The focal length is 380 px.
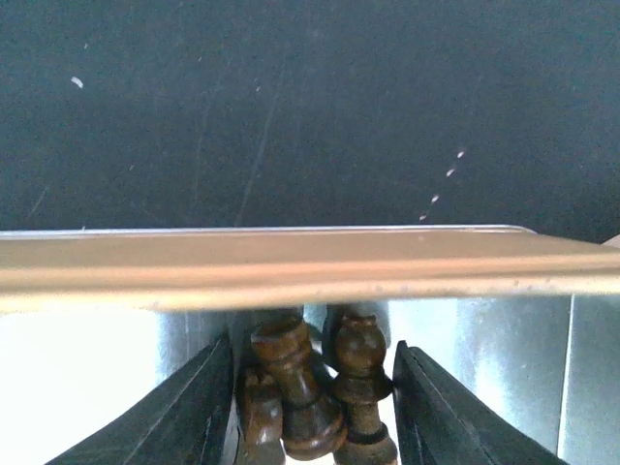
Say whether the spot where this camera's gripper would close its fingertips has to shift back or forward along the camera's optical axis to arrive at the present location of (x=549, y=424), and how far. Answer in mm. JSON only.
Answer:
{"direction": "forward", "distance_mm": 20}

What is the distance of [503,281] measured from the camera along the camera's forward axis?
2.01 inches

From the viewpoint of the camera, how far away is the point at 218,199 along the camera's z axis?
0.096 m

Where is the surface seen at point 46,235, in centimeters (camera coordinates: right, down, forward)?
(-6.4, 0.0, 9.1)

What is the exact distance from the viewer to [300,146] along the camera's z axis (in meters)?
0.098

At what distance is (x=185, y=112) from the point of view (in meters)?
0.093

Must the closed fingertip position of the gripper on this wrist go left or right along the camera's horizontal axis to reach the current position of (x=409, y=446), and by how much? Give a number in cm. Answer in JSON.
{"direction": "right", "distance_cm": 2.1}

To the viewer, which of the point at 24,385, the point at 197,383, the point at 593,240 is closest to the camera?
the point at 197,383

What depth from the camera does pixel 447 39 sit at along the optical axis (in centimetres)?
10.0

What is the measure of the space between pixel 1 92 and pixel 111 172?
0.029m

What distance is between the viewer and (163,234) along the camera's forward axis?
0.094 meters

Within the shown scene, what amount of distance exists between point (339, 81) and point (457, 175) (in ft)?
0.135

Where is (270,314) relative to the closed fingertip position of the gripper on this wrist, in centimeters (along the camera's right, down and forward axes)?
(-1.1, -1.2, 0.4)

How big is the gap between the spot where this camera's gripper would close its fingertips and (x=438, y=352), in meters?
0.038

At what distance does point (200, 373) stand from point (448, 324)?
0.069m

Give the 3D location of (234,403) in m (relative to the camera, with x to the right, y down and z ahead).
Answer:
(-0.020, 0.045, 0.100)

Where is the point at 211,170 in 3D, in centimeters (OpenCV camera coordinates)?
(-2.5, -1.6, 9.5)

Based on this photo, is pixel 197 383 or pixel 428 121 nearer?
pixel 197 383

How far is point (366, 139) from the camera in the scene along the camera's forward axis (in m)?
0.100

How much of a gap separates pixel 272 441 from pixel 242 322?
29 millimetres

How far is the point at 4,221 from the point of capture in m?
0.089

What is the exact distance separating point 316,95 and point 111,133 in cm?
5.1

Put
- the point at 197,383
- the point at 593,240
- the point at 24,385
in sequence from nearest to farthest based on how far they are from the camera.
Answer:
the point at 197,383 → the point at 24,385 → the point at 593,240

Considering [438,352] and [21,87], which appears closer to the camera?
[21,87]

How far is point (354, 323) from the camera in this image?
95 millimetres

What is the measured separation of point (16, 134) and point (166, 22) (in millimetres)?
44

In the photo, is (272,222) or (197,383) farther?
(272,222)
